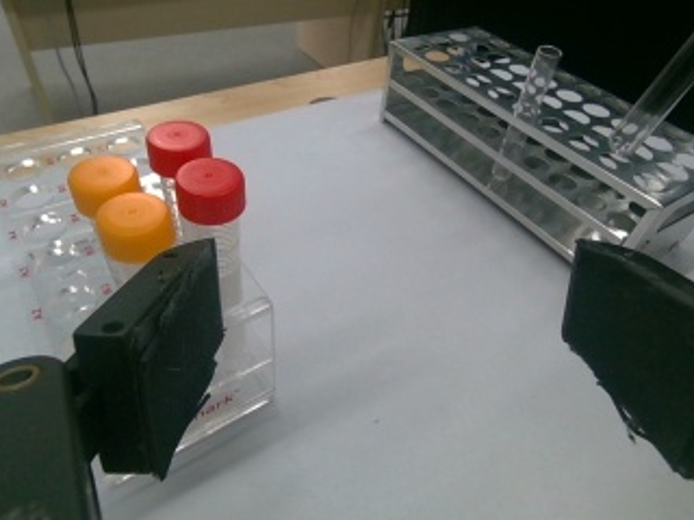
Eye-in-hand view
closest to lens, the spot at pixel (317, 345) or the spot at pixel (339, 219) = The spot at pixel (317, 345).
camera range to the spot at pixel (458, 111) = 0.364 m.
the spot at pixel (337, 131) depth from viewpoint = 0.416 m.
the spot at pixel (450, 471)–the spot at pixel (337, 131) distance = 0.298 m.
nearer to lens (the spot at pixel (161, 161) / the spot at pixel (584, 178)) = The spot at pixel (161, 161).
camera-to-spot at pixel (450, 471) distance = 0.212 m.
